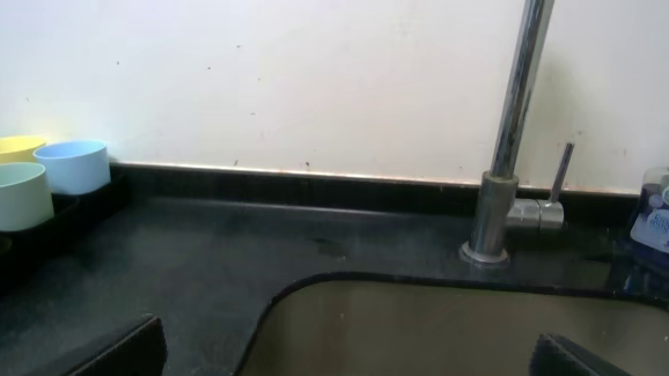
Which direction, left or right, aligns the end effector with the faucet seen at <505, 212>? right
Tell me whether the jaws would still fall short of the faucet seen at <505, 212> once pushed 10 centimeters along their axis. Yes.
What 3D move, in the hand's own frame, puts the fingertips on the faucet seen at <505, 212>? Right 16.4 centimeters, down 12.0 centimeters and forward 28.9 centimeters.
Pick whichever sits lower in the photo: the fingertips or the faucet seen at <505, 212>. The fingertips.
